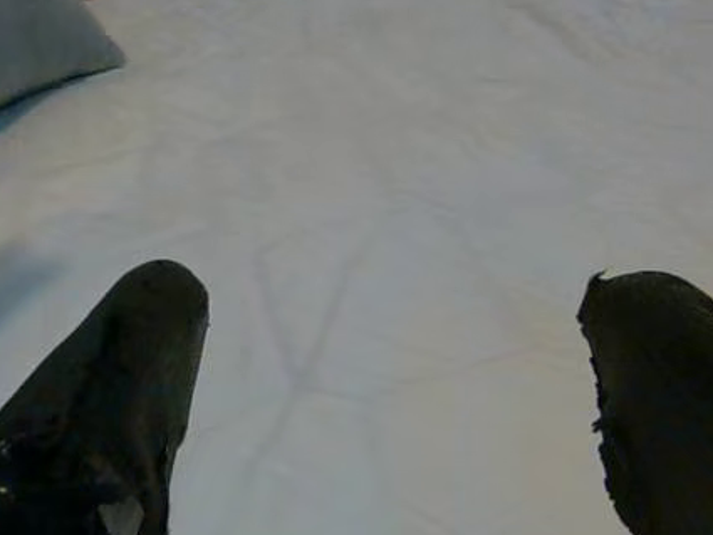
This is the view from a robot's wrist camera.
From where this photo was taken, how far away is point <39, 173>?
Answer:
Close to 42.6 cm.
camera-to-point <512, 113> minus camera-to-point <509, 522>?
Answer:
Just about 18.1 cm.
how much farther is point <369, 374> compared to point <650, 282>
Answer:
Estimated 19.5 cm.
Checking: how far is point <62, 353> from my camera right now?
Answer:
Maybe 7.4 cm.
Please verify whether the lens is less than 20 cm from point <584, 247>. Return a boolean.
Answer:
False
